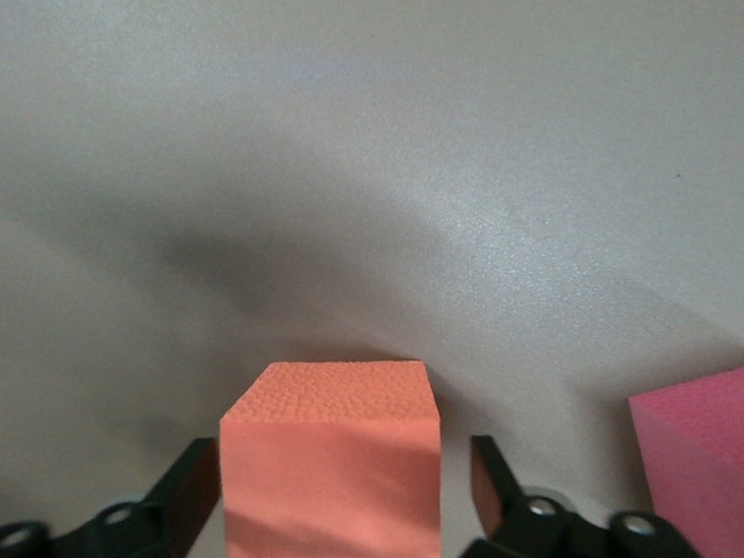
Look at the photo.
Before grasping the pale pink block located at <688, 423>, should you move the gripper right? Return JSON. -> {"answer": true}
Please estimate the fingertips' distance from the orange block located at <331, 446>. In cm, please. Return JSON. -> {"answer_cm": 5.4}
